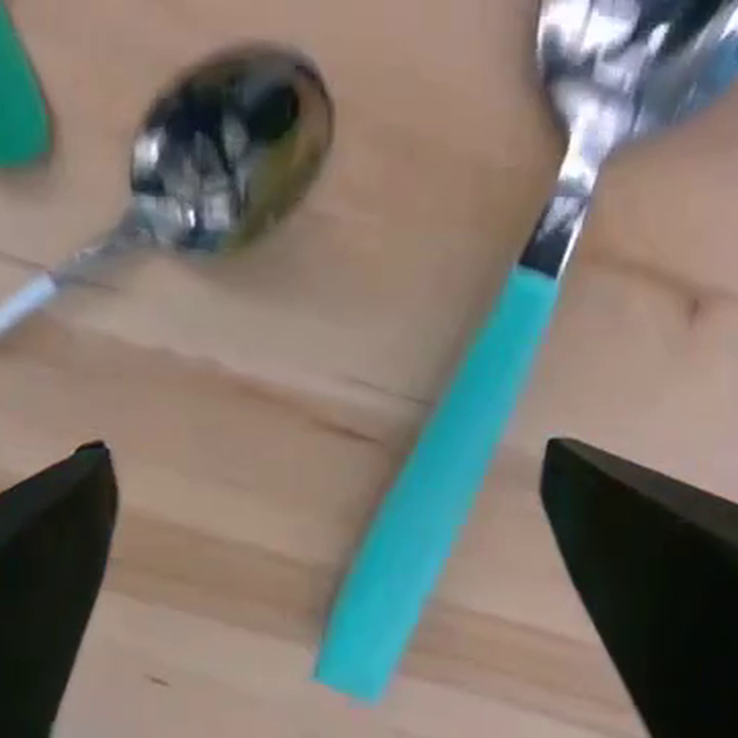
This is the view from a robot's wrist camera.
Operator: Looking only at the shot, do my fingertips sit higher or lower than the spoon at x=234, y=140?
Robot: Lower
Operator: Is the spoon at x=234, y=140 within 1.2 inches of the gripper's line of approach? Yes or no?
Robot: No
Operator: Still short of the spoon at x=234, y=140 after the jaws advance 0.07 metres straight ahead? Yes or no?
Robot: No
